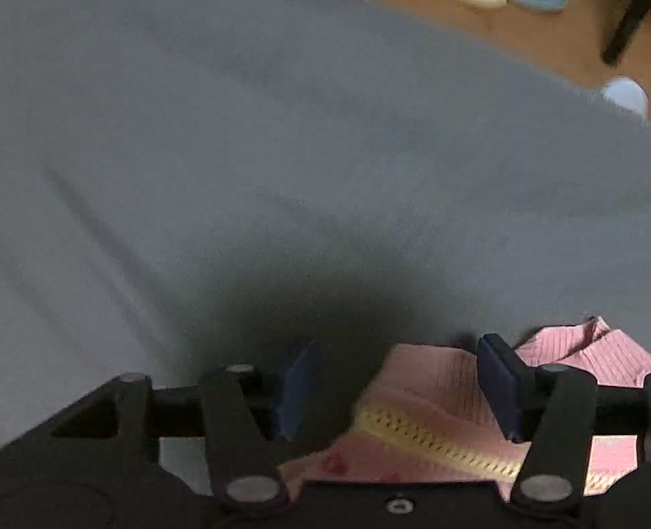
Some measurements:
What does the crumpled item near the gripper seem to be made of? Knitted fabric
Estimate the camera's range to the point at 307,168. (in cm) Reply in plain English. The point at 307,168 sits about 20.1 cm away.
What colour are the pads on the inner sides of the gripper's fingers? Dark blue
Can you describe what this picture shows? A black two-fingered gripper is held over a grey surface, with a crumpled pink piece of clothing that has a yellow band at the lower right and a bit of brown floor in the top right corner.
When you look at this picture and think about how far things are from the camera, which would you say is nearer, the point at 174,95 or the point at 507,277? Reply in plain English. The closer one is the point at 507,277.
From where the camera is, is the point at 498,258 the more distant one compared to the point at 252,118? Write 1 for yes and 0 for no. 0
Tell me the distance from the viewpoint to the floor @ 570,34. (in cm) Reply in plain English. I'd estimate 81.3 cm.
